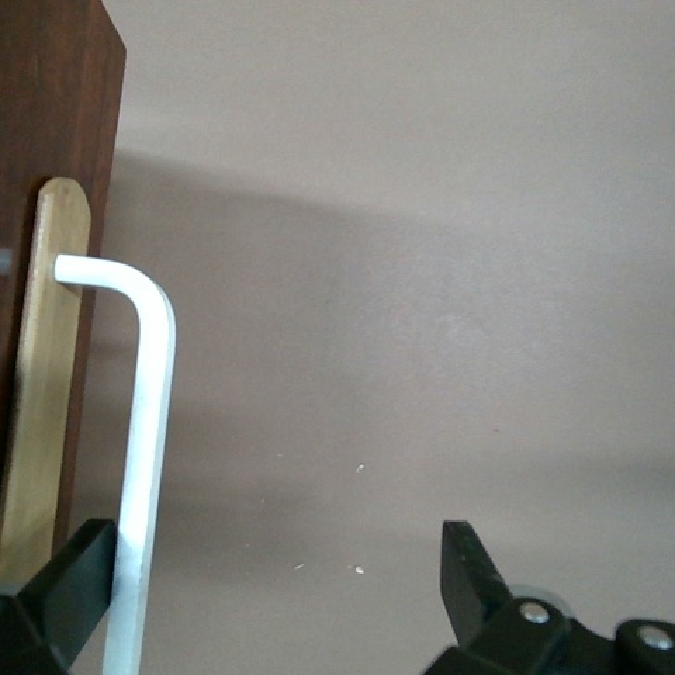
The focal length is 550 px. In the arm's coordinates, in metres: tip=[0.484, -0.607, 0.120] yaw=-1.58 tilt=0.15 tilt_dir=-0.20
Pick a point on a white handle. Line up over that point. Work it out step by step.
White handle: at (142, 438)
Where the gripper would land: (290, 472)
Gap right in the image ≈ -0.033 m
Gap up in the image ≈ 0.038 m
Image right, in the arm's axes = (cos(yaw), sin(yaw)) = (cos(-1.58), sin(-1.58)) = (-0.009, -1.000)
Image up, in the arm's axes = (-sin(yaw), cos(yaw)) = (1.000, -0.009)
Move = gap right × image right + gap up × image up = -0.033 × (-0.009, -1.000) + 0.038 × (1.000, -0.009) = (0.038, 0.033) m
Target = tip + move = (0.484, -0.607) + (0.038, 0.033) = (0.522, -0.574) m
Length of the move = √(0.038² + 0.033²) = 0.050 m
Lined up already (within 0.02 m)? 0.050 ≥ 0.02, so no
